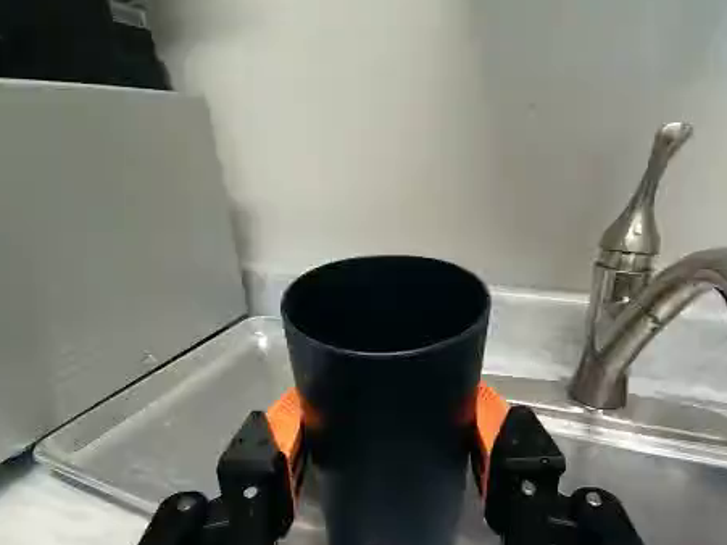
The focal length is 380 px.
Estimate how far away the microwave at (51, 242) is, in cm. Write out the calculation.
Physical size ≈ 30.5 cm
Edge pixels: (51, 83), (51, 429)
Size in the image = 429 − 83 = 346 px
Depth = focal length × physical size ÷ size in the image = 380 × 30.5 ÷ 346 = 33.5 cm
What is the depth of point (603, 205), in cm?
42.7
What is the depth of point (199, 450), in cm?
37.4
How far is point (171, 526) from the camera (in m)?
0.112
